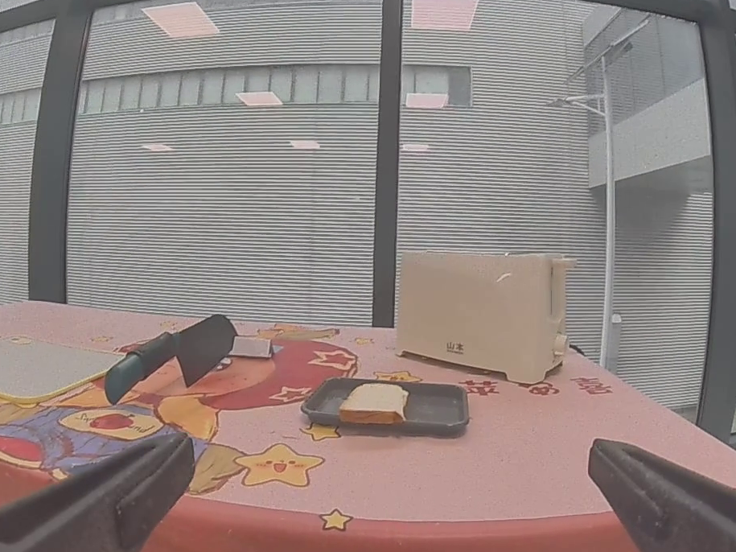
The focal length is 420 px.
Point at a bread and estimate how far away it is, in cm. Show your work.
Position in the image: (372, 404)
Opposite edges: (343, 403), (405, 403)
Span in pixels = 405 − 343 = 62 px
Actual span ≈ 5.8 cm
Distance from the camera = focal length × actual span / span in pixels = 420 × 5.8 / 62 = 39.3 cm
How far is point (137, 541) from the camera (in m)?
0.068
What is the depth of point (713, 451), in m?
0.291
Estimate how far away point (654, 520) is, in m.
0.070
